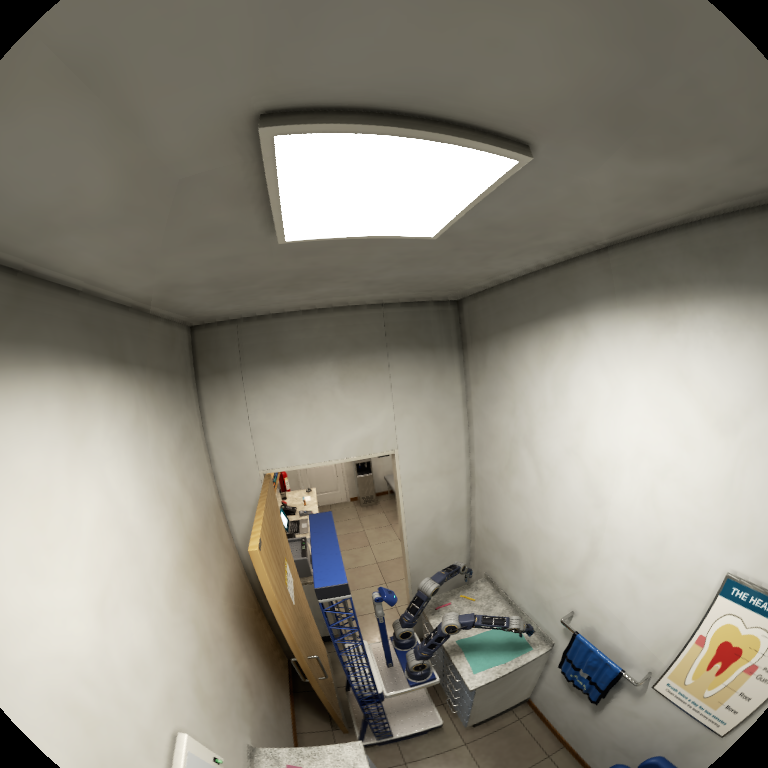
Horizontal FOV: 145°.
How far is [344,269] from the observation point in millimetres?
1067

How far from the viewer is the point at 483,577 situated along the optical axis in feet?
6.62

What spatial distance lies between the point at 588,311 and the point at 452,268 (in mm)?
595

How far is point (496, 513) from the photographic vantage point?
5.992ft

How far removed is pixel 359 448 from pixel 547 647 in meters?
1.83

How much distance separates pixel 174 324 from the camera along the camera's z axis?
1.36 m

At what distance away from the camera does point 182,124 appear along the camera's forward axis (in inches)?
8.78

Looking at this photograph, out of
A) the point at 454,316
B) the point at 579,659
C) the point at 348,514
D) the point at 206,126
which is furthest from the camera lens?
the point at 348,514

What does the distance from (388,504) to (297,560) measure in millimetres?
3289

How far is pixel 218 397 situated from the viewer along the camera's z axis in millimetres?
1684

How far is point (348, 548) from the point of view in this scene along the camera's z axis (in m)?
3.97

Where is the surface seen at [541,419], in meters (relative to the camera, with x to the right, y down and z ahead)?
(0.784, 0.177, 1.362)

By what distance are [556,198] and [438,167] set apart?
0.35 m

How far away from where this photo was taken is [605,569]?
0.91 metres

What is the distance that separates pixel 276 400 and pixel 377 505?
4.13 metres

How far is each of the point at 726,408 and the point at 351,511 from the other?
17.731ft

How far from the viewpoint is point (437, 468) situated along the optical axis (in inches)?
81.99

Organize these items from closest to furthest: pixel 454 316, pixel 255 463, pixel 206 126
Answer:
pixel 206 126
pixel 255 463
pixel 454 316

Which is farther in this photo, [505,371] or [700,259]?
[505,371]

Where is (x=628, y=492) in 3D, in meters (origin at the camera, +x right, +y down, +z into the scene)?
(0.945, 0.419, 0.848)

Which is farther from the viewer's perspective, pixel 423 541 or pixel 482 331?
pixel 423 541

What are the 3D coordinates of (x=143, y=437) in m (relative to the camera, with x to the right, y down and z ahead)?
(-0.973, 0.216, 0.941)

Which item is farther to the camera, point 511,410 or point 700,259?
point 511,410
